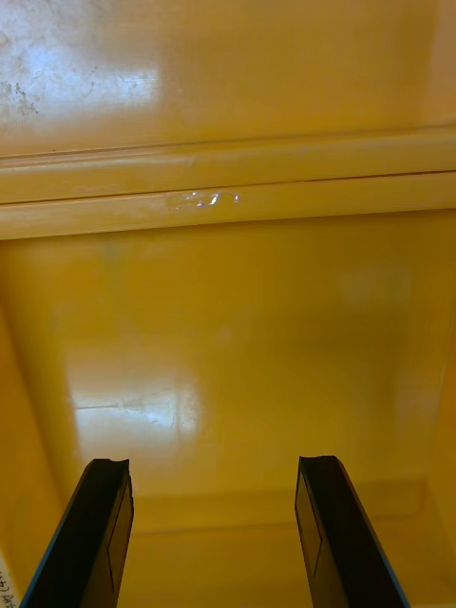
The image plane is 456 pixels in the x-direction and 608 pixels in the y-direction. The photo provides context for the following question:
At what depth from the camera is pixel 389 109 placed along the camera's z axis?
20.5 centimetres

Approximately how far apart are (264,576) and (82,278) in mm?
265

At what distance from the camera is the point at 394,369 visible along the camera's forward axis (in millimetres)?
263

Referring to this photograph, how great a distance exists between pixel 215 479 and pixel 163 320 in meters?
0.143

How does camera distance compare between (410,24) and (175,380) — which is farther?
(175,380)

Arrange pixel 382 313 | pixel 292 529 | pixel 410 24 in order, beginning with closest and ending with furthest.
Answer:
pixel 410 24 < pixel 382 313 < pixel 292 529

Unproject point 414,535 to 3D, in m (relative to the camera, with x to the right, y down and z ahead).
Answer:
(0.159, 0.196, 0.300)

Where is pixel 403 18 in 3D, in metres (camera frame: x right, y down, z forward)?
(0.095, -0.143, 0.191)

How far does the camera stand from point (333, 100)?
204 mm

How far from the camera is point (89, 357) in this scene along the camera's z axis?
25.8cm

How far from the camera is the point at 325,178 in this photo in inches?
6.16

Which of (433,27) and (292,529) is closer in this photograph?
(433,27)

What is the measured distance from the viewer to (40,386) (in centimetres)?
26.7

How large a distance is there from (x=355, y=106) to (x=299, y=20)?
53 millimetres

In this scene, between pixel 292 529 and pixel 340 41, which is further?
pixel 292 529

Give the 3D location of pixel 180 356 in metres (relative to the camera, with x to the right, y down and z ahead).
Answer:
(-0.027, 0.043, 0.258)

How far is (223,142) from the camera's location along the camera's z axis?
0.681ft

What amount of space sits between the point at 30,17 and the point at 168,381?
22.5 cm

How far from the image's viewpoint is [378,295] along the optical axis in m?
0.244

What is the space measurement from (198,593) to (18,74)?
368mm

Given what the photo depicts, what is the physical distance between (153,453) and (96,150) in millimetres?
220

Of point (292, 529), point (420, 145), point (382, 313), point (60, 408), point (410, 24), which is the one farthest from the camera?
point (292, 529)

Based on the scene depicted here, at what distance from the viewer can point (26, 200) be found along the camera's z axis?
0.158 m
